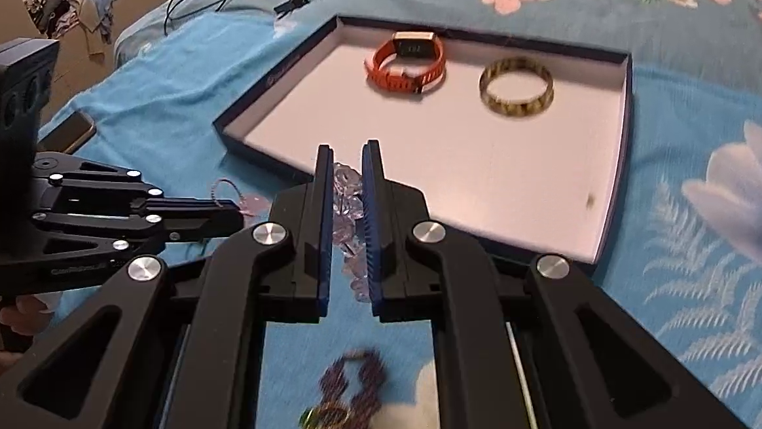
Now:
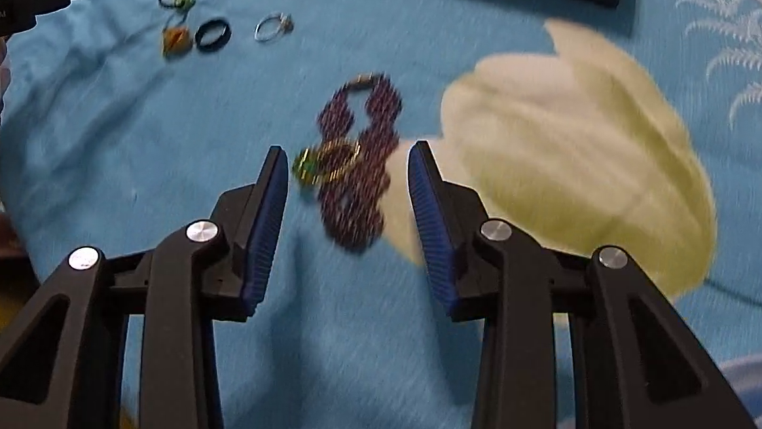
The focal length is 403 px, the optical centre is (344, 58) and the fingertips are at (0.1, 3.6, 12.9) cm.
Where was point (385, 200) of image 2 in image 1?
out of view
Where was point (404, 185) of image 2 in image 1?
out of view
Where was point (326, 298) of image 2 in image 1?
out of view
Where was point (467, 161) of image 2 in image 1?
[431, 424]
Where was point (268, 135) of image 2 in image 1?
[279, 385]
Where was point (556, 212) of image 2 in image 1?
out of view
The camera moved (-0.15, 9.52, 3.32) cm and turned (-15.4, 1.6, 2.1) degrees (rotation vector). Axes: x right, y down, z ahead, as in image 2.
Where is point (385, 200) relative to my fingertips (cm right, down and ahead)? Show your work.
Match in image 1: out of view, so can't triangulate
Depth by eye ≈ 13.6 cm
Right of the camera ≈ 1.4 cm
Down from the camera ≈ 5.0 cm
From the fingertips = (right, down, depth) - fingertips = (1.4, 5.0, 13.6) - (0.1, 3.6, 12.9) = (1.3, 1.4, 0.7) cm
Between the fingers? maybe
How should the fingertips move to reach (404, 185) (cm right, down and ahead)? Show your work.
Match in image 1: out of view, so can't triangulate
Depth by eye ≈ 13.9 cm
Right of the camera ≈ 2.2 cm
Down from the camera ≈ 4.6 cm
From the fingertips = (right, down, depth) - fingertips = (2.2, 4.6, 13.9) - (0.1, 3.6, 12.9) = (2.1, 1.0, 1.0) cm
Between the fingers? maybe
